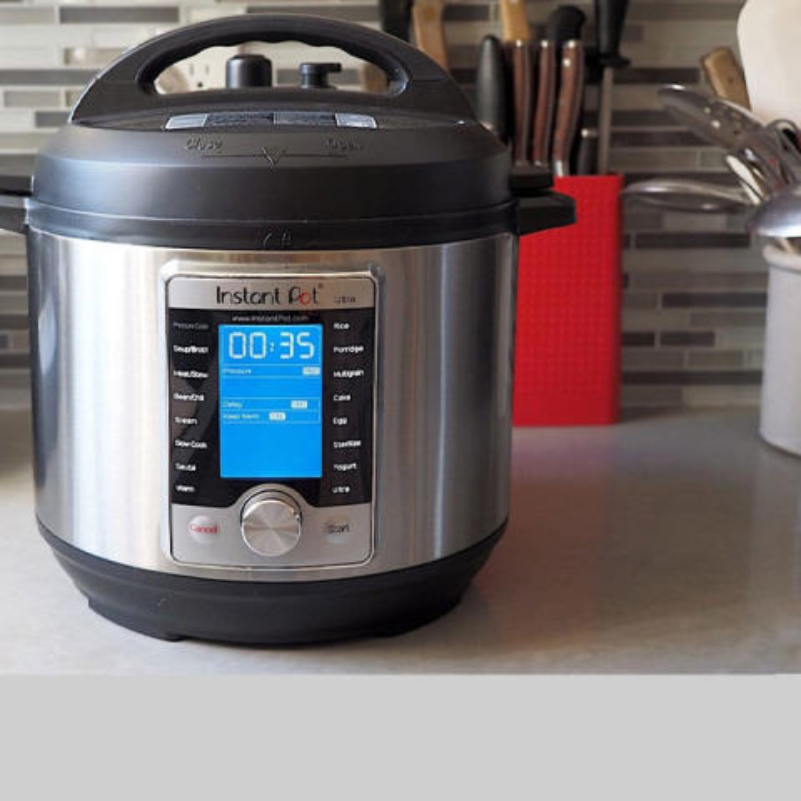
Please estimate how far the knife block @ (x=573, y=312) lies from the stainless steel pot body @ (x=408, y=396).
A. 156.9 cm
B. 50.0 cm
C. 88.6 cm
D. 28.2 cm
B.
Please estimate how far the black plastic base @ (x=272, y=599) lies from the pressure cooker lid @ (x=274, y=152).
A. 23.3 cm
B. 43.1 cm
A.
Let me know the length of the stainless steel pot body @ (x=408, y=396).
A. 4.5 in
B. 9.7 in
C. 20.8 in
B.
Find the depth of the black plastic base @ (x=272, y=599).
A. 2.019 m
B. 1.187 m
B.
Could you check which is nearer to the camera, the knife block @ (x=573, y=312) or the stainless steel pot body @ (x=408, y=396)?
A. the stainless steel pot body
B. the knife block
A.
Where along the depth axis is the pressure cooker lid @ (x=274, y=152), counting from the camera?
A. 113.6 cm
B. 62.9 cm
A.
